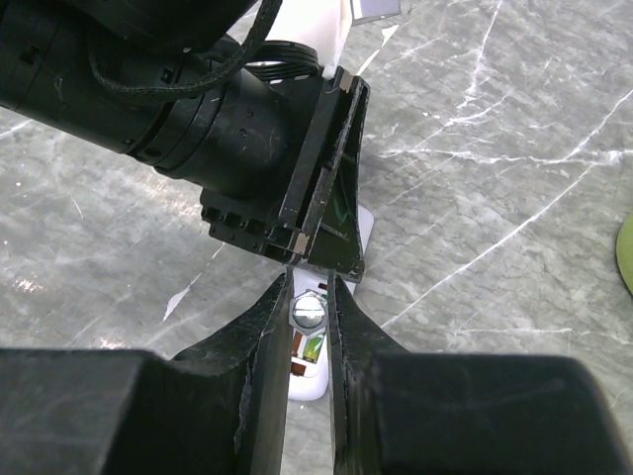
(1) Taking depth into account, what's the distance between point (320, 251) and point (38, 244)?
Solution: ~20.8 cm
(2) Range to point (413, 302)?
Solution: ~29.0 cm
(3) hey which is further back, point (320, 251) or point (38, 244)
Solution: Point (38, 244)
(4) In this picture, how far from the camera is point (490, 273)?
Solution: ~30.3 cm
